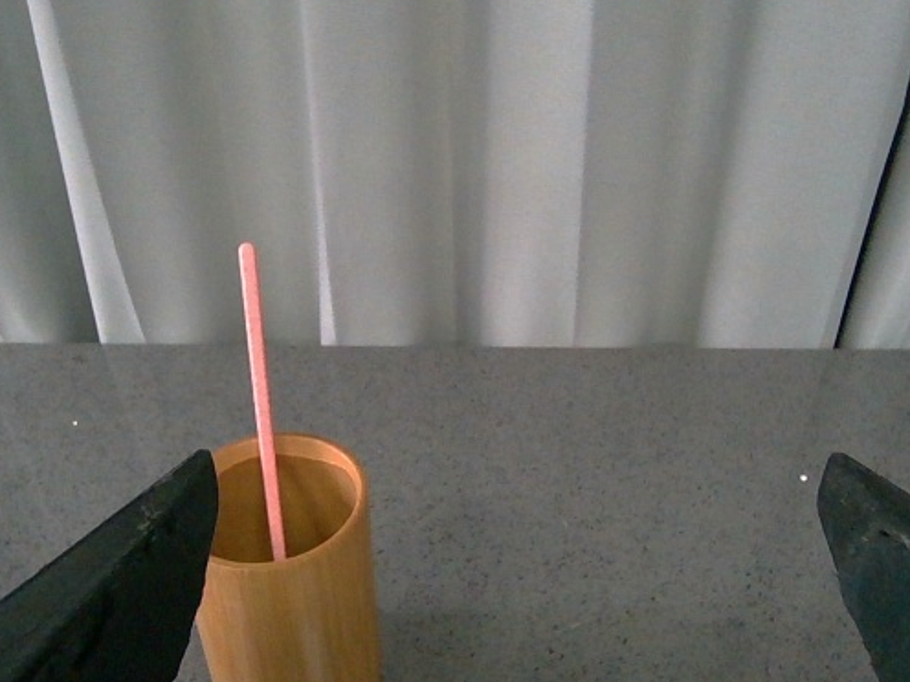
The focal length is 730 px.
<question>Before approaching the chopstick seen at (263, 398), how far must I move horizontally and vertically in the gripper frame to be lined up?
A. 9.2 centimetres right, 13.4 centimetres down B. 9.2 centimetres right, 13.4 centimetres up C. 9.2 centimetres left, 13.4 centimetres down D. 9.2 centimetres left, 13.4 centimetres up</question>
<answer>C.</answer>
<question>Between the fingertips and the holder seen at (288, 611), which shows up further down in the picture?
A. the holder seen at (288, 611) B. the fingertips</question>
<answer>A.</answer>
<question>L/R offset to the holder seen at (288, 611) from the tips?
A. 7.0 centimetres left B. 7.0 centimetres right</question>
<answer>A.</answer>
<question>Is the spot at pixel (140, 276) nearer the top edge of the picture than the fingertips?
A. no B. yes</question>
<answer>B.</answer>
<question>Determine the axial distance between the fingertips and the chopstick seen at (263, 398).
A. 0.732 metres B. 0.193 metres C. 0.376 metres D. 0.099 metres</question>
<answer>B.</answer>
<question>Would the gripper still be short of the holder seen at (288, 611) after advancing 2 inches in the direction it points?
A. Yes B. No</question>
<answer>A.</answer>
